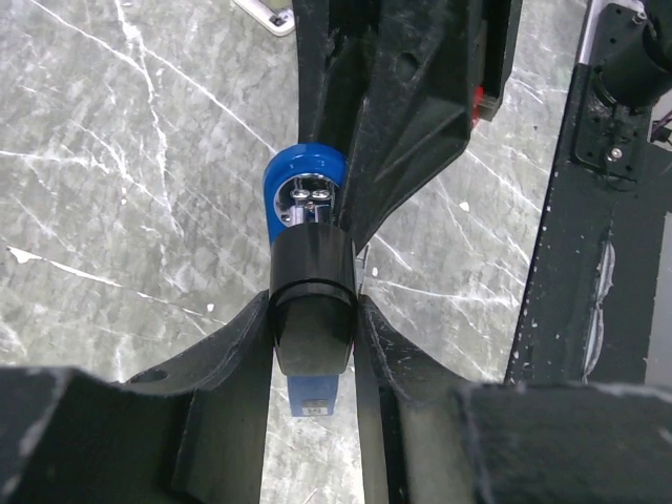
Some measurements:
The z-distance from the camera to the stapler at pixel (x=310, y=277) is 11.9 centimetres.
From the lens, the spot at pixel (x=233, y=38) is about 40.2 centimetres away.
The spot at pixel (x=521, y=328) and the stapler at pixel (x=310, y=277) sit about 30.0 centimetres from each other.
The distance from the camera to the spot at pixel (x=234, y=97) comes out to 38.8 centimetres.
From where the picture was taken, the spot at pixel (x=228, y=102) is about 38.6 centimetres away.
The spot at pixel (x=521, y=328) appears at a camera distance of 35.9 centimetres.
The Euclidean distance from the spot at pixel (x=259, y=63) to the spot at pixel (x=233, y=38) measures 3.8 centimetres.
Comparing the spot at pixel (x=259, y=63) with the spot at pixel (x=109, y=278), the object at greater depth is the spot at pixel (x=259, y=63).
